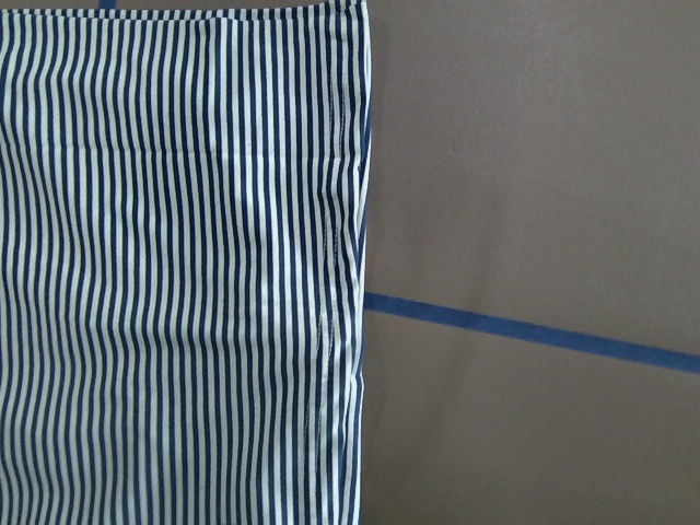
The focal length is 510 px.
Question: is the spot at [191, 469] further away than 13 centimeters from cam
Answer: Yes

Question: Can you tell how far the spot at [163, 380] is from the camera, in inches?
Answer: 11.1

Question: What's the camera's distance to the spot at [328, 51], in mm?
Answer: 274

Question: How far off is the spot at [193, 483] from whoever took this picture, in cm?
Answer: 27.9

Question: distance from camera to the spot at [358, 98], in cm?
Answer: 27.1

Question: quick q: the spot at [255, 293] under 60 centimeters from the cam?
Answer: Yes

